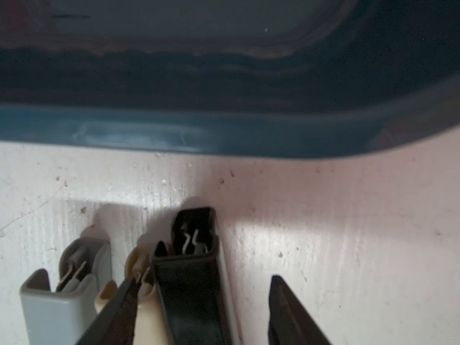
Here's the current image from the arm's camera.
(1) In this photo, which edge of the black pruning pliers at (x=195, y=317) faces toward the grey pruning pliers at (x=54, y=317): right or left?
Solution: left
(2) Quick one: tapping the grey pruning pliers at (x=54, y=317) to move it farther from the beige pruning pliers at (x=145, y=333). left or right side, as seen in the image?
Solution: right
